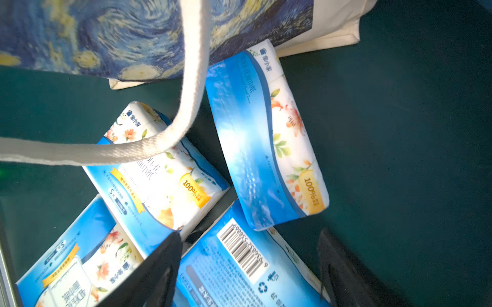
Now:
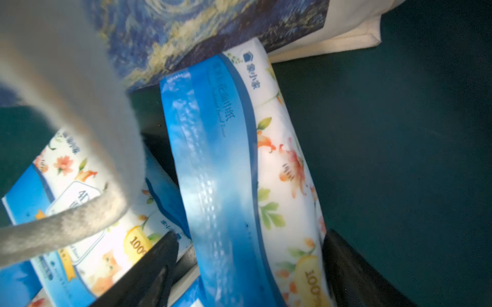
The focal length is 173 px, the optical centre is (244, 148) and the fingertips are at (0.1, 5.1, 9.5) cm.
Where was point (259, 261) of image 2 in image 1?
[276, 176]
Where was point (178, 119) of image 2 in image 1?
[218, 94]
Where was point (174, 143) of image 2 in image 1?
[216, 110]
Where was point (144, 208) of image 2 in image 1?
[189, 163]
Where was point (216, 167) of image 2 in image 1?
[245, 123]
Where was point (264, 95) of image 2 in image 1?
[274, 74]
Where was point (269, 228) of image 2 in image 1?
[281, 157]
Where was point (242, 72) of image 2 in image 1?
[259, 61]
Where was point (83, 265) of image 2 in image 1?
[149, 202]
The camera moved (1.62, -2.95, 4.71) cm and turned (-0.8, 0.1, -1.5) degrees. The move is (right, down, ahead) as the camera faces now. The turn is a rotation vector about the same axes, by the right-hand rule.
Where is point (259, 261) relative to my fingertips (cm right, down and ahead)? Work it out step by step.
In image 1: (276, 176)
Lens distortion: small
With the camera's turn undone = (276, 176) rotated by (0.8, -0.1, 1.5) degrees = (275, 174)
Shift in y = 174 - 261 = -87 px
Pixels from centre = 174 - 148 = 26 px
Depth = (focal length * move down - pixels from centre * move ahead) / shift = (173 * (-2.95) - 26 * 4.71) / (-87) = (-510.35 - 122.46) / (-87) = -632.81 / (-87) = 7.3 cm
Right of the camera: about 0.6 cm
Down from the camera: about 4.4 cm
Offset = (right, down, depth) - fingertips = (0.6, 4.4, 7.3) - (0.1, 5.1, 9.5) = (0.5, -0.7, -2.2) cm
Between the fingers? maybe
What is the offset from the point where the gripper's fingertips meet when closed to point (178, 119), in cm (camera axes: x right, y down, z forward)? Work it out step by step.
In image 1: (218, 94)
Lens distortion: small
With the camera's turn undone = (218, 94) rotated by (0.8, -0.1, 1.5) degrees = (219, 91)
Shift in x = 219 - 178 = 41 px
Pixels from centre = 219 - 244 = -25 px
Depth = (focal length * move right - pixels from centre * move ahead) / shift = (173 * 1.62 - (-25) * 4.71) / 41 = (280.26 - (-117.75)) / 41 = 398.01 / 41 = 9.7 cm
Right of the camera = (x - centre x) * depth / focal length = (178 - 244) * 9.7 / 173 = -3.7 cm
Down from the camera = (y - centre y) * depth / focal length = (119 - 148) * 9.7 / 173 = -1.6 cm
Offset = (right, down, depth) - fingertips = (-3.7, -1.6, 9.7) - (0.1, 5.1, 9.5) = (-3.8, -6.7, 0.2) cm
Between the fingers? no
